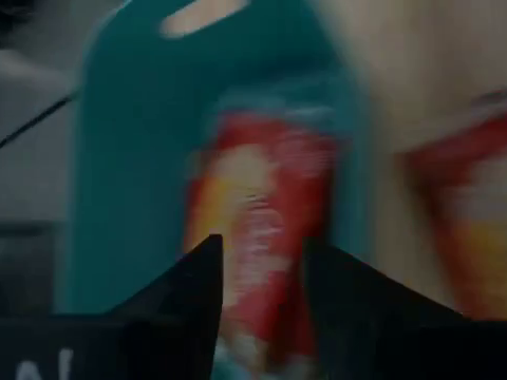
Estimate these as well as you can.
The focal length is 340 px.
How much space is there between your fingertips and the falling popcorn bag seen at column 261, row 223? Reply in plain English. The falling popcorn bag seen at column 261, row 223 sits 3.5 inches from the gripper's fingertips.
